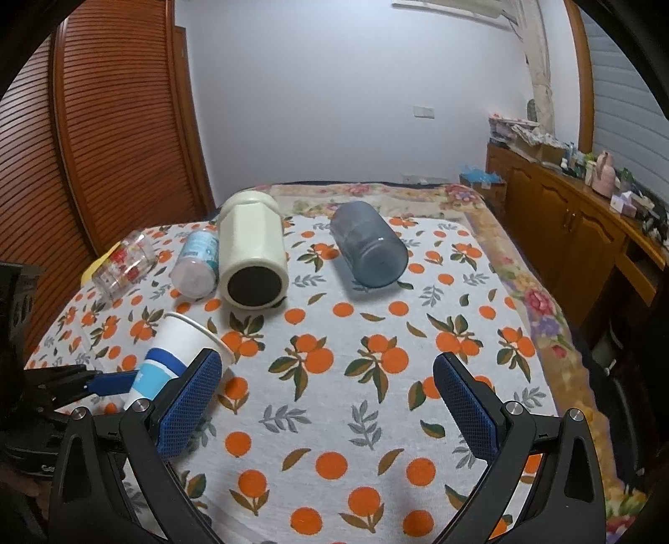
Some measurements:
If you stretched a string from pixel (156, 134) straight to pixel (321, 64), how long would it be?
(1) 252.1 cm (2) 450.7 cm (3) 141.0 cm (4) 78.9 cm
3
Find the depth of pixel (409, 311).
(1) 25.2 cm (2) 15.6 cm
1
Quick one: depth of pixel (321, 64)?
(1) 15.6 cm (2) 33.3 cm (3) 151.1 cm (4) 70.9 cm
3
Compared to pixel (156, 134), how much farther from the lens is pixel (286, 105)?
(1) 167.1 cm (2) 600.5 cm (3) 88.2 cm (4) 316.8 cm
3
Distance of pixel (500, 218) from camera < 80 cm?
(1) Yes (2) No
2
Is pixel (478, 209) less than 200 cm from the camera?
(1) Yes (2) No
1
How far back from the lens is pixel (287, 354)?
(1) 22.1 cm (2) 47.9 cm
1
